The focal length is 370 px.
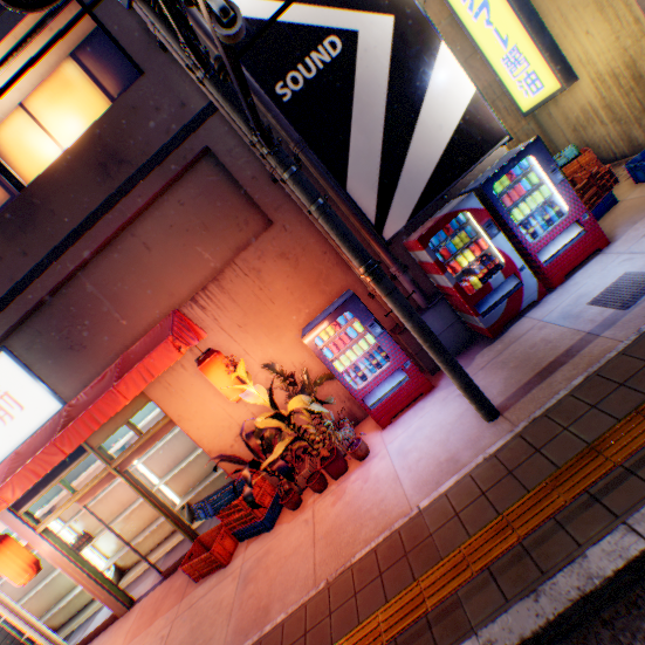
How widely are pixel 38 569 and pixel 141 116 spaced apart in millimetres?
7996

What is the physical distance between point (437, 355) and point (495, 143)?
13.5 feet

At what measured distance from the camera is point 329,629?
3.76 metres

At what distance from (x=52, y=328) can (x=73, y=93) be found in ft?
14.0

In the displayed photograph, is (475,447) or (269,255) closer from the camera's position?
(475,447)

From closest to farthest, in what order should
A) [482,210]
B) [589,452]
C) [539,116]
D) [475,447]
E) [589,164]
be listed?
1. [589,452]
2. [475,447]
3. [482,210]
4. [589,164]
5. [539,116]

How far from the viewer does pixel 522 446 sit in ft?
12.6

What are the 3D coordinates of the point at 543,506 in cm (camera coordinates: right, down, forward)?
(192, 159, 316)

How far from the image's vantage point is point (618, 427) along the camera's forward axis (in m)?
3.25

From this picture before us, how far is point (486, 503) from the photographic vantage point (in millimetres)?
3610

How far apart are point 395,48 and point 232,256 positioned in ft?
14.0

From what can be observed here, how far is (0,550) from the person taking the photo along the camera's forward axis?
6.53 meters

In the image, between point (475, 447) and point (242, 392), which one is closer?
point (475, 447)

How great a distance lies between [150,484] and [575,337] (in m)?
9.41

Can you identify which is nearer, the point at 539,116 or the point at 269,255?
the point at 269,255

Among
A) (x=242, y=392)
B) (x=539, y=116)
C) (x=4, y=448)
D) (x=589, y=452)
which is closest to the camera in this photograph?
(x=589, y=452)

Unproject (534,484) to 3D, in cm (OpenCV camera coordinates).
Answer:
(198, 151, 341)

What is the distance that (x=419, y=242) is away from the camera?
224 inches

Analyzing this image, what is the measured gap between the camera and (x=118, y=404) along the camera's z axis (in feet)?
19.3

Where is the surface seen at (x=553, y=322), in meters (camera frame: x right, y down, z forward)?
(3.29, 0.00, 5.23)

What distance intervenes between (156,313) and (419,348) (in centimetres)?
477

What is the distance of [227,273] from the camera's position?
6.56 metres

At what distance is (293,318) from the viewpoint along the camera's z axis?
6728 millimetres
